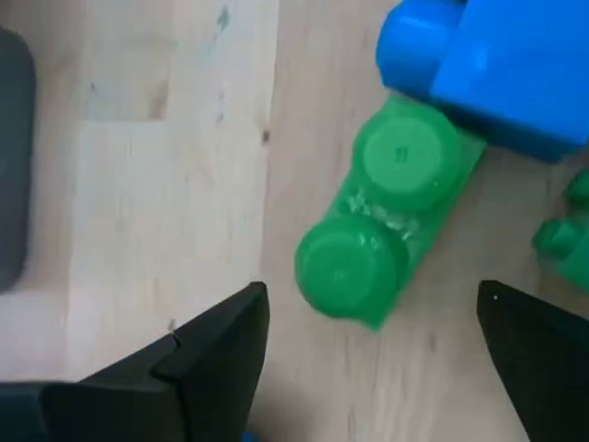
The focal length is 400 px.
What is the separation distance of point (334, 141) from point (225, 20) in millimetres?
68

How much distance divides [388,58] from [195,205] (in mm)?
94

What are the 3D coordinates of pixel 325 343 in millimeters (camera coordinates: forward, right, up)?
(144, 12, -45)

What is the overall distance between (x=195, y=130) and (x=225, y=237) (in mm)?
45

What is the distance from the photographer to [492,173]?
0.123 metres

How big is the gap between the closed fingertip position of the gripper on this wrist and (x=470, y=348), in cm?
4.7

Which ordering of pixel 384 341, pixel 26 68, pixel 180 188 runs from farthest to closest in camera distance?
pixel 26 68
pixel 180 188
pixel 384 341

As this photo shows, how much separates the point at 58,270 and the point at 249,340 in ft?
0.465

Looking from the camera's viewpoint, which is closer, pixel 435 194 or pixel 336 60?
pixel 435 194

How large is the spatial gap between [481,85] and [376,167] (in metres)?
0.033

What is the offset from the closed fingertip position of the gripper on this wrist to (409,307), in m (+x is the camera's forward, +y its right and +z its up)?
(0.025, 0.019, -0.010)

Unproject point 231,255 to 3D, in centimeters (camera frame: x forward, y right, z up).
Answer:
(15.9, -2.4, -1.4)

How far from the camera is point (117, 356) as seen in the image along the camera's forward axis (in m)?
0.180

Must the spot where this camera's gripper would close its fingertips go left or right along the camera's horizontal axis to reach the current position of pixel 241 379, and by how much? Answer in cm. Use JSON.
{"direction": "left", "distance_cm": 3.2}

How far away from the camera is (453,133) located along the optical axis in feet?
0.322

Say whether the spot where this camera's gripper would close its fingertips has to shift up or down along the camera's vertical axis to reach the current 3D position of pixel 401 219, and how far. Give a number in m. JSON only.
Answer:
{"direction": "up", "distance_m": 0.021}

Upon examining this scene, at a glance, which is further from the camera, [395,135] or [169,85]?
[169,85]

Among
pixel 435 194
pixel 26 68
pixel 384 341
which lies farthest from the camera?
pixel 26 68

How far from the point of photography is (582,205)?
0.098 m

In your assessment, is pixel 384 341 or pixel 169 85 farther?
pixel 169 85

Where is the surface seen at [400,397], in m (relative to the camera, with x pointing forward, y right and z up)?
(0.134, 0.037, -0.061)

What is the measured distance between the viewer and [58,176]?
7.58 inches

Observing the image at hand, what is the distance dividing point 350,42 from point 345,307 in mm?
94

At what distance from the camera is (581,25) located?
0.087 metres

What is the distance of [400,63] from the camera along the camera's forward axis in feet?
0.361

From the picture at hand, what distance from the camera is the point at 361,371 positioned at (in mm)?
139

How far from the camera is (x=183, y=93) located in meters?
0.167
